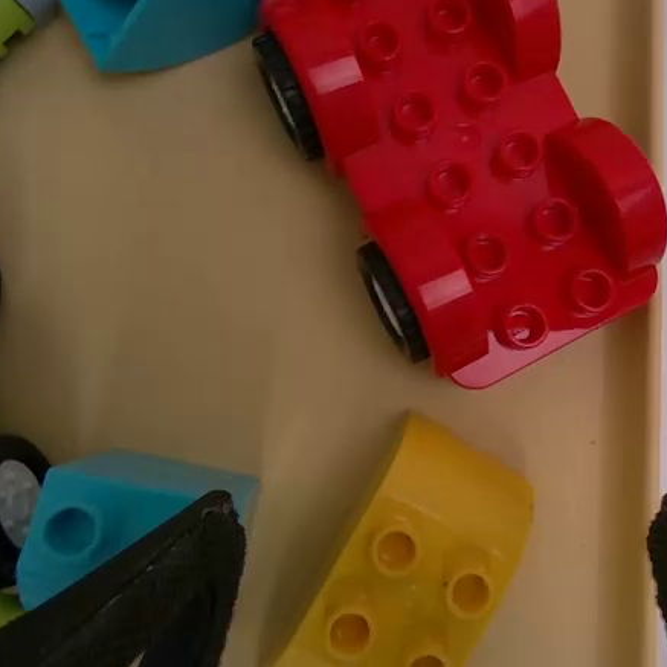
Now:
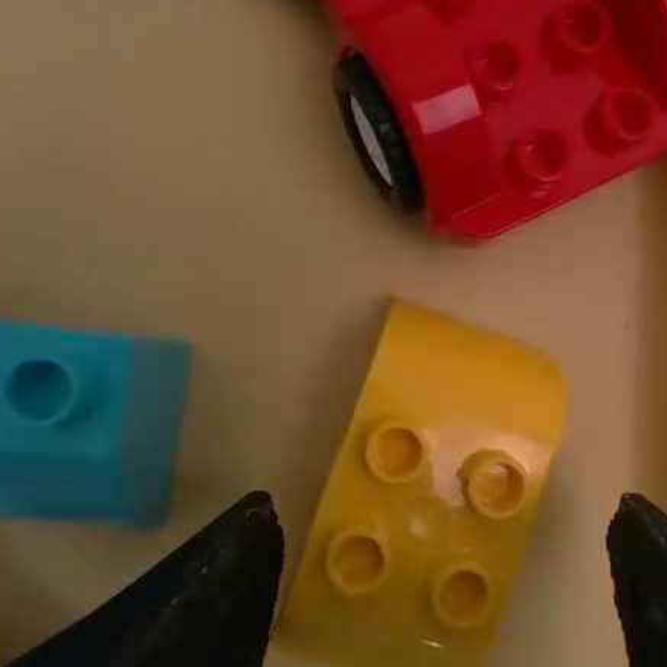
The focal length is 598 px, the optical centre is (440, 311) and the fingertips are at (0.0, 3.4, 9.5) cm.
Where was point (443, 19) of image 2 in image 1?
[445, 216]
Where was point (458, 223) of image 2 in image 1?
[456, 378]
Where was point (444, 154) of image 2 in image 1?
[443, 324]
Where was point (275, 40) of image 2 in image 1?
[304, 206]
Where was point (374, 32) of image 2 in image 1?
[388, 226]
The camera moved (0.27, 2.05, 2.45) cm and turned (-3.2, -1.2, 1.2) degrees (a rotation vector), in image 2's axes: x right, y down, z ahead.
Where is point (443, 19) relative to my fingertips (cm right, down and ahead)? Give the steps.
Match in image 1: (445, 216)
Lens distortion: small
With the camera's turn undone = (445, 216) rotated by (3.2, 1.2, -1.2) degrees = (455, 181)
Disparity in y = 181 - 19 = 162 px
Pixels from centre = 181 - 311 = -130 px
Depth = (focal length · move down - pixels from centre · move ahead) / disparity = (598 · 2.05 - (-130) · 2.45) / 162 = (1225.9 - (-318.5)) / 162 = 1544.4 / 162 = 9.5 cm
Right of the camera = (x - centre x) · depth / focal length = (443 - 440) · 9.5 / 598 = 0.0 cm
Down from the camera = (y - centre y) · depth / focal length = (19 - 311) · 9.5 / 598 = -4.6 cm
Offset = (right, down, depth) - fingertips = (0.0, -4.6, 9.5) - (0.0, 3.4, 9.5) = (0.0, -8.0, 0.0) cm
Would closing now pinch that exact spot? no
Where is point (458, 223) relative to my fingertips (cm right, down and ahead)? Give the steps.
Match in image 1: (456, 378)
Lens distortion: small
With the camera's turn undone = (456, 378) rotated by (3.2, 1.2, -1.2) degrees = (469, 344)
Disparity in y = 344 - 223 = 121 px
Pixels from centre = 344 - 311 = 33 px
Depth = (focal length · move down - pixels from centre · move ahead) / disparity = (598 · 2.05 - 33 · 2.45) / 121 = (1225.9 - 80.85) / 121 = 1145.05 / 121 = 9.5 cm
Right of the camera = (x - centre x) · depth / focal length = (458 - 440) · 9.5 / 598 = 0.3 cm
Down from the camera = (y - centre y) · depth / focal length = (223 - 311) · 9.5 / 598 = -1.4 cm
Offset = (right, down, depth) - fingertips = (0.3, -1.4, 9.5) - (0.0, 3.4, 9.5) = (0.3, -4.8, 0.0) cm
Would closing now pinch that exact spot? no
